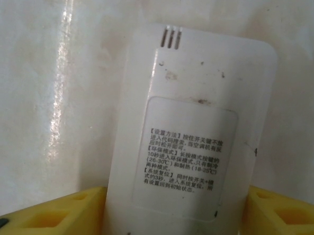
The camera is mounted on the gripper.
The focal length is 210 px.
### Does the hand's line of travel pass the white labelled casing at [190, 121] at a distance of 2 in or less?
Yep.

